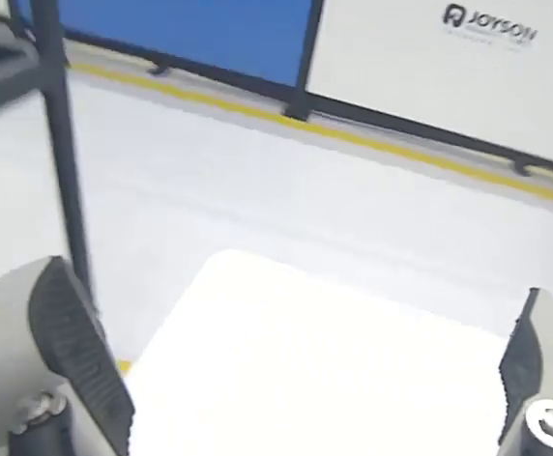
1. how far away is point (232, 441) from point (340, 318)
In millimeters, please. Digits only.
162
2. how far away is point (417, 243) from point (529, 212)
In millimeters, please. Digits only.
727
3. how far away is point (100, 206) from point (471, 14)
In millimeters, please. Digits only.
1703
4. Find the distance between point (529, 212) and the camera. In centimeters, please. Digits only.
202.5
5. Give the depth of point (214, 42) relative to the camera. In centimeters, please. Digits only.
232.8
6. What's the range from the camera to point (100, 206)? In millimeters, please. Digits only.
1528
